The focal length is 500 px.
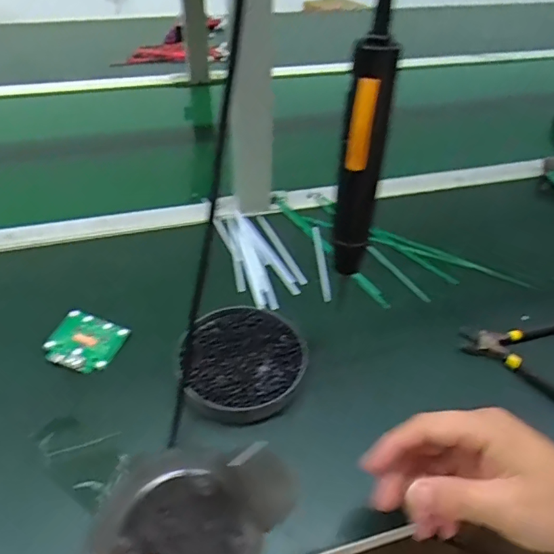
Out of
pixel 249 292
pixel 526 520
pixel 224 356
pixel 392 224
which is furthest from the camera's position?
pixel 392 224

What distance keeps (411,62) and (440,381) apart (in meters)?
0.93

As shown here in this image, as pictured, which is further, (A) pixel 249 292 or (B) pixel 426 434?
(A) pixel 249 292

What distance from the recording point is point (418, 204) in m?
0.68

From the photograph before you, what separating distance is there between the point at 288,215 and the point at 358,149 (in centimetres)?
30.9

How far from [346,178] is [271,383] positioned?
188 mm

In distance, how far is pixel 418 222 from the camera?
0.70m

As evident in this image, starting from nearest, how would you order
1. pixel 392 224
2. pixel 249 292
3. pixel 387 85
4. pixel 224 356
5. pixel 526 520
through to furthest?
pixel 526 520, pixel 387 85, pixel 224 356, pixel 249 292, pixel 392 224

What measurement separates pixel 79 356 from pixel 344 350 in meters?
0.24

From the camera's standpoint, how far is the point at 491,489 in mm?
289

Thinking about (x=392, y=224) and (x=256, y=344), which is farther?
(x=392, y=224)

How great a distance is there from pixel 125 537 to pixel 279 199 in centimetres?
48.0

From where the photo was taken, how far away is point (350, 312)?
0.51m

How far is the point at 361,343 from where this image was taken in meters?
0.47

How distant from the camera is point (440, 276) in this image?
0.56 metres

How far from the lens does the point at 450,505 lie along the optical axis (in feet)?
0.94

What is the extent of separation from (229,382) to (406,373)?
16.6 centimetres

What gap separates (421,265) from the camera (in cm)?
57.1

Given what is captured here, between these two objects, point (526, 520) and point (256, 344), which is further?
point (256, 344)

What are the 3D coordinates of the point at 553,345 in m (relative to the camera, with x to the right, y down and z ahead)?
(0.273, 0.068, 0.482)

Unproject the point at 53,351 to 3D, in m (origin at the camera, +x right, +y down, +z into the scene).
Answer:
(-0.203, 0.068, 0.459)

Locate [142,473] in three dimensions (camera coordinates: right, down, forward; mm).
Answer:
(-104, 152, 387)

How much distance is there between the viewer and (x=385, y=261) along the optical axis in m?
0.57
